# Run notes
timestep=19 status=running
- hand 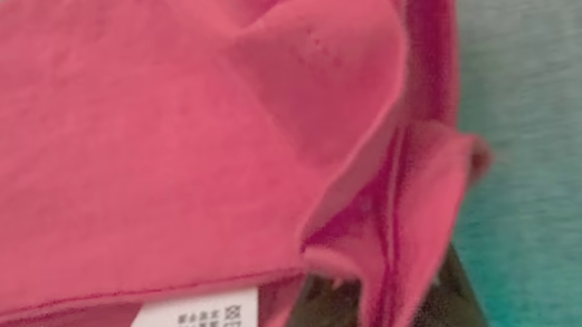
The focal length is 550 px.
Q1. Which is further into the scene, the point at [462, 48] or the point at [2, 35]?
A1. the point at [2, 35]

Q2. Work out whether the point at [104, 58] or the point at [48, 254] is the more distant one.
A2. the point at [104, 58]

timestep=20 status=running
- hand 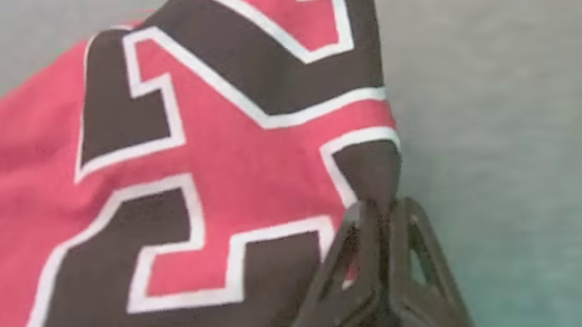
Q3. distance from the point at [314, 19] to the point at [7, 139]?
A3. 11.9 centimeters

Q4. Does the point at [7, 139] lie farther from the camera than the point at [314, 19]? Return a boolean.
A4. true

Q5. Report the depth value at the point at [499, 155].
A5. 15.1 centimeters

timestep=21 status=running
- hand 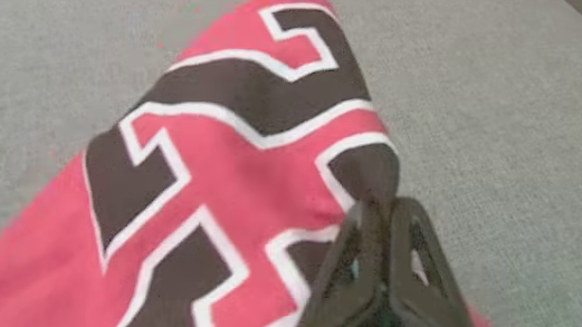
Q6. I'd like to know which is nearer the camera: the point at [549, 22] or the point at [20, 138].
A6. the point at [20, 138]

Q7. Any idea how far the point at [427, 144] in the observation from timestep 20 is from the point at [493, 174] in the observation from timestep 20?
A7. 2.2 centimeters

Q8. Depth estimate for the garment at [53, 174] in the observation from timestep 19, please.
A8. 14.5 centimeters

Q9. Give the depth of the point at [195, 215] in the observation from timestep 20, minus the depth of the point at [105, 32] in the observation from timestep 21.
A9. -15.6 centimeters

